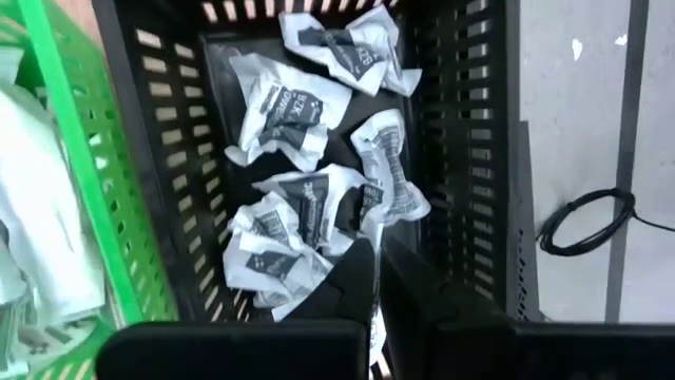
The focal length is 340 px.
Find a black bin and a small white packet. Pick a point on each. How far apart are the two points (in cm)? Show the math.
Black bin: at (165, 36), depth ≈ 10.4 cm
Small white packet: at (381, 131), depth ≈ 14.5 cm
Offset across the image ≈ 7.4 cm
Depth offset = 14.5 - 10.4 = 4.1 cm
Distance = √(offset across the image² + depth offset²) = √(7.4² + 4.1²) = 8.5 cm
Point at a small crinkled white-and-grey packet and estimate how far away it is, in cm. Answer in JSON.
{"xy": [354, 51], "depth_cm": 13.0}
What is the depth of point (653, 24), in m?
1.053
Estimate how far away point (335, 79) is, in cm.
13.6
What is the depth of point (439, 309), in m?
0.061
